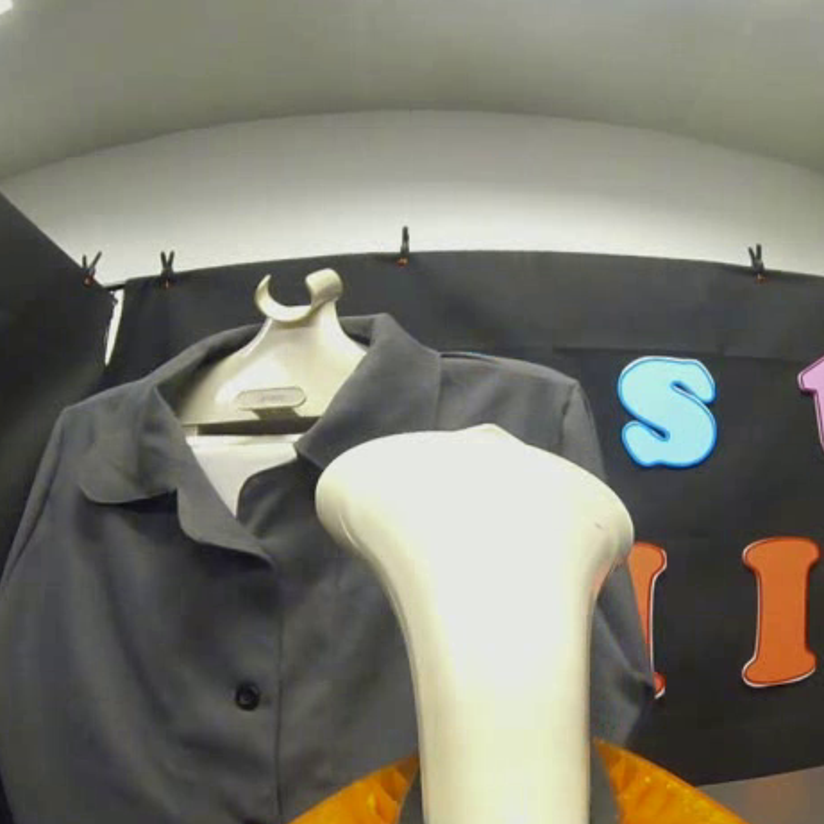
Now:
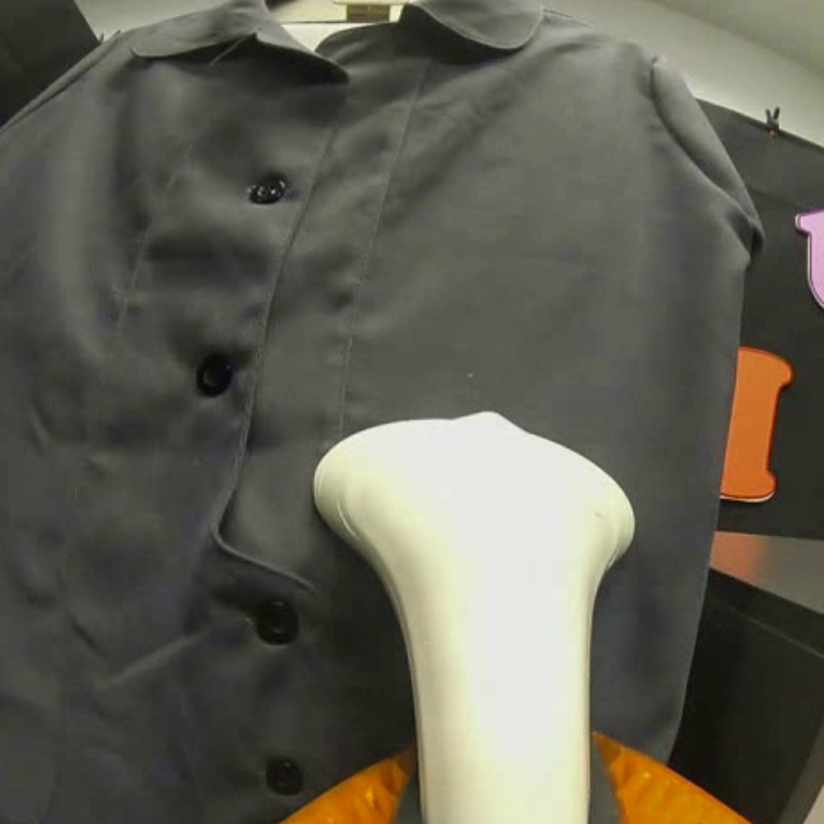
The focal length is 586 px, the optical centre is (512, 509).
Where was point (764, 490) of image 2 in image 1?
[804, 669]
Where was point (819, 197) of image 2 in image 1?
[818, 342]
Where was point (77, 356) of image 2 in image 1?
[154, 813]
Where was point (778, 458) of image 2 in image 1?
[815, 637]
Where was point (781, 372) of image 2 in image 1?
[807, 552]
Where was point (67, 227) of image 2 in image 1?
[103, 711]
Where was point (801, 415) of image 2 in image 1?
out of view
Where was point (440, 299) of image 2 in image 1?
hidden
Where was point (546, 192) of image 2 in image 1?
hidden
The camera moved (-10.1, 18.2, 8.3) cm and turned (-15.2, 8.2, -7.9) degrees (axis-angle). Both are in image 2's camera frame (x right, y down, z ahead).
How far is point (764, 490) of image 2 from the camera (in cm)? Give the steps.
Match in image 1: (804, 669)
Lens distortion: too large to triangulate
Estimated depth ≈ 107.0 cm
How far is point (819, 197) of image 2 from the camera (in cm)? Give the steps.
Match in image 1: (818, 342)
Lens distortion: too large to triangulate
Estimated depth ≈ 105.8 cm
